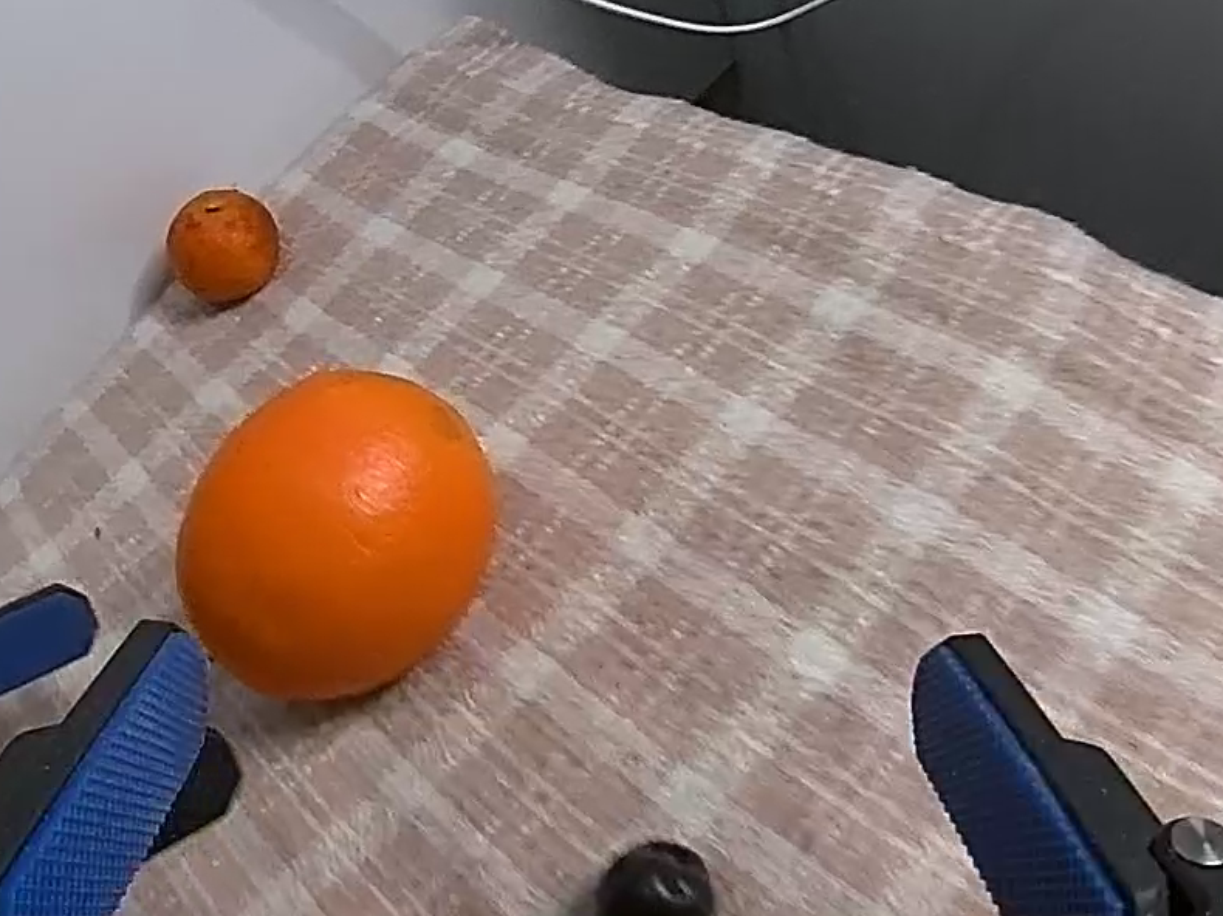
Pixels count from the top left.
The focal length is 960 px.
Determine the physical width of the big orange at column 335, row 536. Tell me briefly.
Maybe 0.062m.
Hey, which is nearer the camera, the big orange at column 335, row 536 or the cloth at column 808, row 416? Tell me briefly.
The big orange, it seems.
